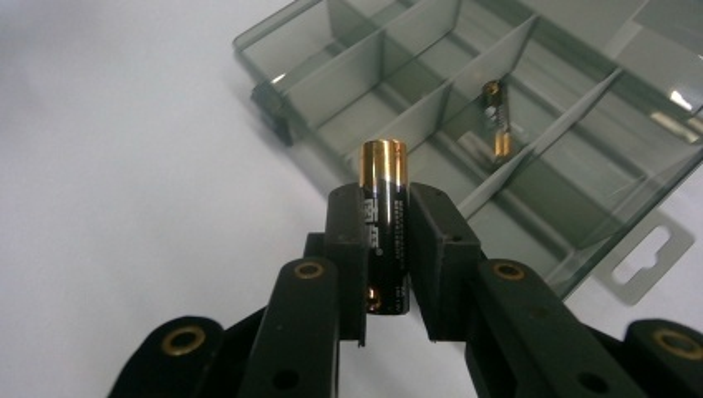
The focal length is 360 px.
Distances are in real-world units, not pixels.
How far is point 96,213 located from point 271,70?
0.429 feet

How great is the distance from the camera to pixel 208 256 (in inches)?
7.50

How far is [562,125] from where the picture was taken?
0.570 ft

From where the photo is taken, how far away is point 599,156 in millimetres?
193

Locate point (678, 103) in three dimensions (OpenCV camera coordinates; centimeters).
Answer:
(14.5, -4.2, 15.8)

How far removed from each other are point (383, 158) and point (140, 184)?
174 millimetres

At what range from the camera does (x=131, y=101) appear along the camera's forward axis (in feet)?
0.77

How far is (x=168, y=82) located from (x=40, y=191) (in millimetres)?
100

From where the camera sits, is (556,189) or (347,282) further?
(556,189)

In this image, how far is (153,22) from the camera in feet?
0.85

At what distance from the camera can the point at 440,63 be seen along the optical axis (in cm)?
22.6

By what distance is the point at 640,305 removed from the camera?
0.17 meters

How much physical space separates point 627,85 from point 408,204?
0.15 metres

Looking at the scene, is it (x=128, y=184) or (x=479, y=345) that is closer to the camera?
(x=479, y=345)

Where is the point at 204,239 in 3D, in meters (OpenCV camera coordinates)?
(-0.079, 0.022, 0.194)

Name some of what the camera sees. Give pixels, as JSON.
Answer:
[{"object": "clear smoky compartment box", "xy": [431, 92]}]

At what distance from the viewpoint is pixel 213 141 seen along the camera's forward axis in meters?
0.22

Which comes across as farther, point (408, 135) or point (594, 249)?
point (408, 135)
